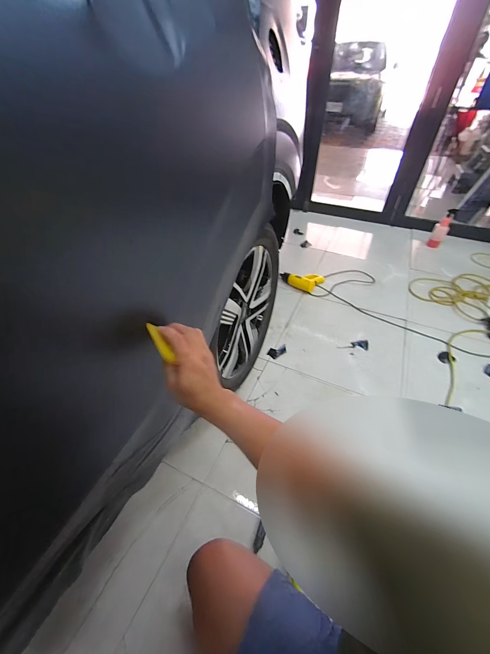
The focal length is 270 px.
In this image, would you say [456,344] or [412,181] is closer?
[456,344]

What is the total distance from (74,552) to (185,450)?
1.612 feet

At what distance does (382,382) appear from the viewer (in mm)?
1274

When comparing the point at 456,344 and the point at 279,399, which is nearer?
the point at 279,399

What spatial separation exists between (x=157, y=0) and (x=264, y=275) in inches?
33.65

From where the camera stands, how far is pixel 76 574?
0.53 m

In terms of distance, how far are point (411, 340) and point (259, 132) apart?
4.193ft

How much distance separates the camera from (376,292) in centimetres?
176.7

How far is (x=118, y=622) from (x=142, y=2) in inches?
49.59

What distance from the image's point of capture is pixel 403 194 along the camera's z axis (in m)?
2.21

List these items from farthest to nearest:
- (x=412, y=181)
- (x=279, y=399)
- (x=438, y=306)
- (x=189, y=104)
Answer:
(x=412, y=181)
(x=438, y=306)
(x=279, y=399)
(x=189, y=104)

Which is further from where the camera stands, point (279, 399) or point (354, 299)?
point (354, 299)

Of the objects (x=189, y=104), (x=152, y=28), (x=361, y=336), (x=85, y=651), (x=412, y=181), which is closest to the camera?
(x=152, y=28)

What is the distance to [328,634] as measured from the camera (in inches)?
17.26

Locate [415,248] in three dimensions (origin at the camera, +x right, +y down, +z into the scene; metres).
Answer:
(1.439, -0.663, 2.250)

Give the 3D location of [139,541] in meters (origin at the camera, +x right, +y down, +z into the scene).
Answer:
(-0.329, 0.670, 0.833)

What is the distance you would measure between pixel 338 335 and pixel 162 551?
1177 millimetres

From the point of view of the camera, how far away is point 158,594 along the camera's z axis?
73.6cm

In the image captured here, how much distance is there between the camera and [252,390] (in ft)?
3.96

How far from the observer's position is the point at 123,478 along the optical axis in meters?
0.52

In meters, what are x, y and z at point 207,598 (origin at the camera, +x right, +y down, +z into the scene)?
(-0.070, 0.510, 0.501)

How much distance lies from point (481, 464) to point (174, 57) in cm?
159.5

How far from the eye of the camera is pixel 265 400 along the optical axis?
1153 millimetres
